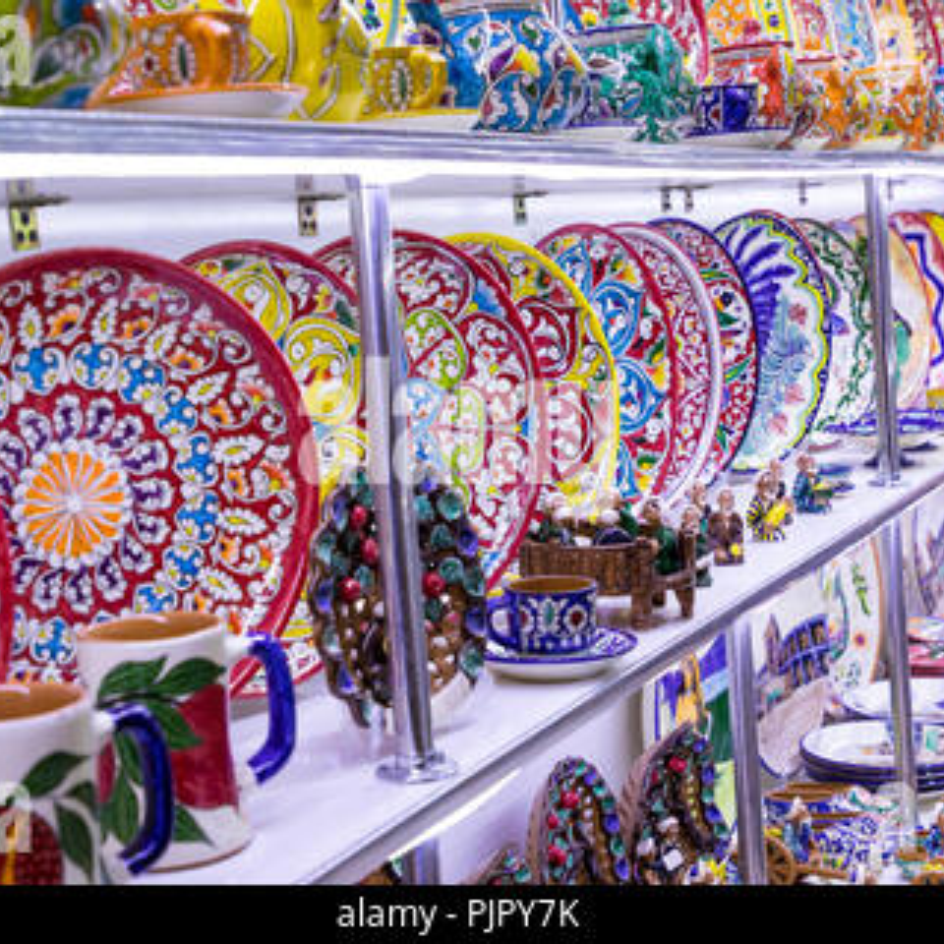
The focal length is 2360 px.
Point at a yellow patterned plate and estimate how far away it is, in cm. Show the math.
Position in the image: (561, 361)
Edges: (517, 240), (609, 485)
Size in the image = √((609 - 517)² + (485 - 240)²) = 262 px
Actual size ≈ 21.3 cm
Distance = focal length · actual size / size in the image = 2360 · 21.3 / 262 = 191.9 cm
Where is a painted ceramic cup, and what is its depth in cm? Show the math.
Position in the image: (187, 721)
Edges: (160, 615), (222, 856)
Size in the image = √((222 - 160)² + (856 - 615)²) = 249 px
Actual size ≈ 13.6 cm
Distance = focal length · actual size / size in the image = 2360 · 13.6 / 249 = 128.9 cm
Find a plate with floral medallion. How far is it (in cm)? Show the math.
Position in the image: (317, 370)
Edges: (287, 246), (317, 671)
Size in the image = √((317 - 287)² + (671 - 246)²) = 426 px
Actual size ≈ 29.9 cm
Distance = focal length · actual size / size in the image = 2360 · 29.9 / 426 = 165.6 cm
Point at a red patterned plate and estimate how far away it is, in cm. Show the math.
Position in the image: (131, 443)
Edges: (7, 266), (255, 668)
Size in the image = √((255 - 7)² + (668 - 266)²) = 472 px
Actual size ≈ 29.5 cm
Distance = focal length · actual size / size in the image = 2360 · 29.5 / 472 = 147.5 cm
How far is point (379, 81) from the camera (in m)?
1.356
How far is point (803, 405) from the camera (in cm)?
236.1
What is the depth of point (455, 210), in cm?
198.3
